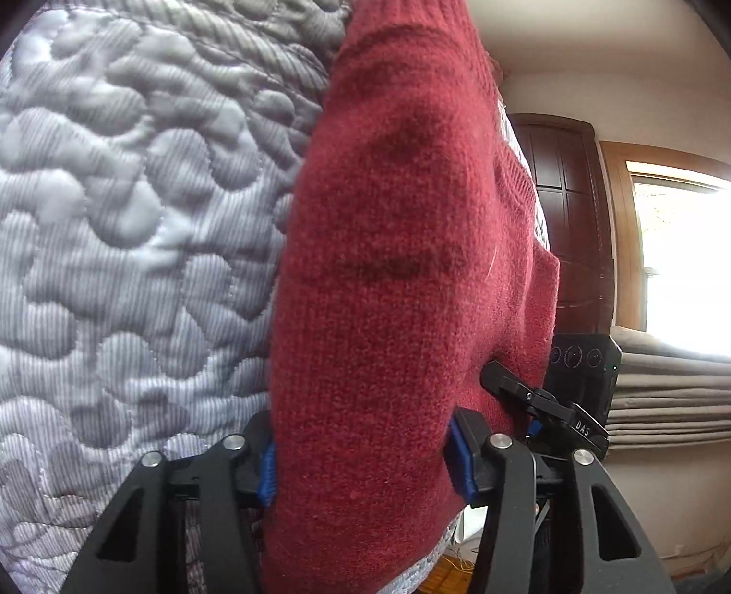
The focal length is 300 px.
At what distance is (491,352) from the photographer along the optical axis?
183mm

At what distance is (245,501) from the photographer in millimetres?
61

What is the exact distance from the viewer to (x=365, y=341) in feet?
0.230

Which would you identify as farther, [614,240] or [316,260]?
[614,240]

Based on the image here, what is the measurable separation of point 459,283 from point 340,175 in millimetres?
40

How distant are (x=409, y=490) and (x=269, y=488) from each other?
0.043m

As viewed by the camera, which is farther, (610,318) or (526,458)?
(610,318)

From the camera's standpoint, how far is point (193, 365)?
8.1 centimetres

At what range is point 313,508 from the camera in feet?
0.234

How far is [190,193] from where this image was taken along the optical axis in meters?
0.072

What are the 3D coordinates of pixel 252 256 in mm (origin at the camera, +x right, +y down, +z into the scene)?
(-38, -14, 94)

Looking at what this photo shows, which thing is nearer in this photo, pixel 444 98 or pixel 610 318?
pixel 444 98

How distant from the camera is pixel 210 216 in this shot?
79 millimetres

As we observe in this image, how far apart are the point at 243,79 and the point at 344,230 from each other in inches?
2.55

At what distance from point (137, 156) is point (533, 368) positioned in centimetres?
25.5

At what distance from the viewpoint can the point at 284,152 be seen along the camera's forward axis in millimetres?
93

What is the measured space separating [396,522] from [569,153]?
165.1 centimetres

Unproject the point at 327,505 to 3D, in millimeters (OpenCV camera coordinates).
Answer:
(-12, 62, 71)

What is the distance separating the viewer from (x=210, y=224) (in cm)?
7.9

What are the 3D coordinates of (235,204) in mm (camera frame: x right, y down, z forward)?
(-41, -30, 84)
